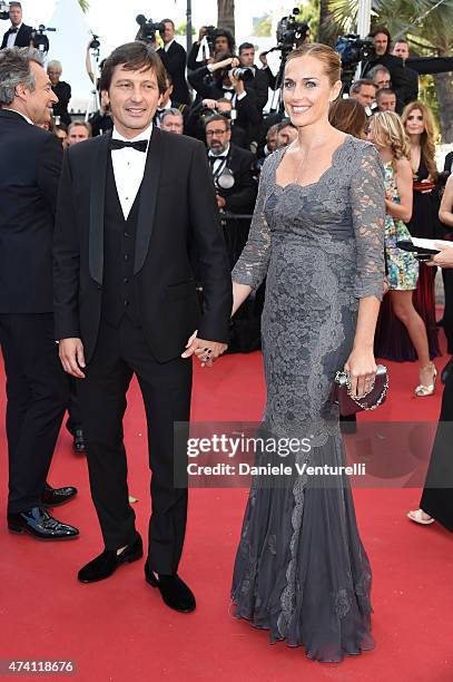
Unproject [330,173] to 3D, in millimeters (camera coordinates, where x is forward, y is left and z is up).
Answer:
(2584, -308, 499)

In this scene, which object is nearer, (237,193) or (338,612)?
(338,612)

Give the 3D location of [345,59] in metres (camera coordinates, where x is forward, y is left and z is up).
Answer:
(8.11, -1.11, 2.63)

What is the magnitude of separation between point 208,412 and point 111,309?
2.40 m

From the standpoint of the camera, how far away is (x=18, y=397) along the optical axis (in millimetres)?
3773

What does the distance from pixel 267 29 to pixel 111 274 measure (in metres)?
26.4

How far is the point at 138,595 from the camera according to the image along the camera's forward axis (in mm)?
3148

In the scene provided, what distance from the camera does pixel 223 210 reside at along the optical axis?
275 inches

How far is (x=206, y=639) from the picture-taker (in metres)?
2.88

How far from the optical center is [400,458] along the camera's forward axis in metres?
4.50

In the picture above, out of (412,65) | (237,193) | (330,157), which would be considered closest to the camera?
(330,157)

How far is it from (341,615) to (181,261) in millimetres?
1255

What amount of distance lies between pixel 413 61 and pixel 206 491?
736 cm

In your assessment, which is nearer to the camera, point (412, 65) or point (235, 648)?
point (235, 648)

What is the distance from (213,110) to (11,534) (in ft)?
18.0

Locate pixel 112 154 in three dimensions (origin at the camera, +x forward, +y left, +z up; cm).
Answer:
(286, 37, 61)

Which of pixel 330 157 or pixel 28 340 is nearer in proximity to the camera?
pixel 330 157

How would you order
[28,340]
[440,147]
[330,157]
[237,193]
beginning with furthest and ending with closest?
[440,147] > [237,193] > [28,340] > [330,157]

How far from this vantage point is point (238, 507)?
12.8 ft

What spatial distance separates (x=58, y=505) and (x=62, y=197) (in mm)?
1619

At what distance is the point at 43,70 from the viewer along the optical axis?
3.58 metres

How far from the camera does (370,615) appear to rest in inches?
114

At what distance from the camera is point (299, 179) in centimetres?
266
